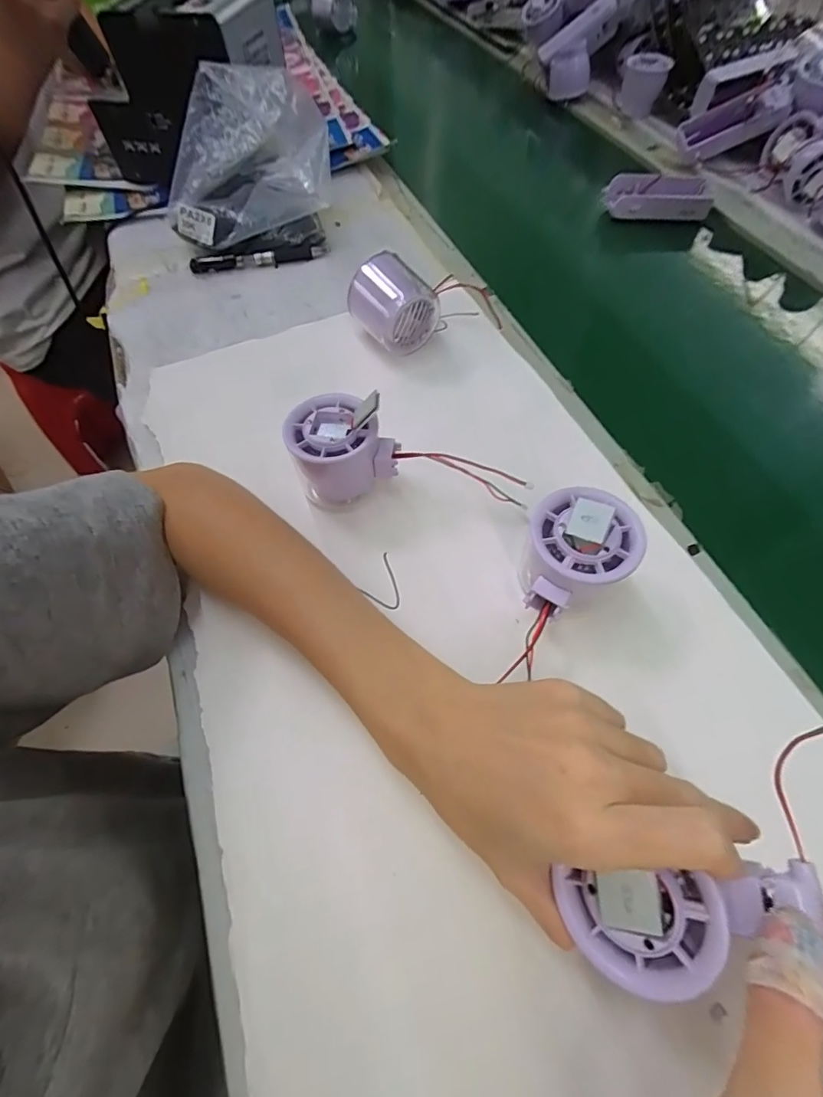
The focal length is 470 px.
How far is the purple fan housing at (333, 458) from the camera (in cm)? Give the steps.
Edges: (314, 396), (364, 497)
Physical size: about 7.4 cm
Size in pixels = sqrt((364 - 314)^2 + (497 - 396)^2) = 113 px
Depth = focal length * physical size / size in pixels = 470 * 7.4 / 113 = 30.8 cm
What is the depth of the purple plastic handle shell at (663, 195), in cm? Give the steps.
Edges: (601, 195), (712, 198)
Physical size: about 12.5 cm
Size in pixels = sqrt((712 - 601)^2 + (198 - 195)^2) = 111 px
Depth = focal length * physical size / size in pixels = 470 * 12.5 / 111 = 52.9 cm
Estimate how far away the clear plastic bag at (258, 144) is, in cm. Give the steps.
Edges: (221, 63), (221, 250)
Physical size: about 18.5 cm
Size in pixels = 250 - 63 = 187 px
Depth = focal length * physical size / size in pixels = 470 * 18.5 / 187 = 46.5 cm
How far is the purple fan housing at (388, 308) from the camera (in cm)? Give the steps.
Edges: (357, 270), (429, 338)
Physical size: about 8.3 cm
Size in pixels = sqrt((429 - 357)^2 + (338 - 270)^2) = 99 px
Depth = focal length * physical size / size in pixels = 470 * 8.3 / 99 = 39.4 cm
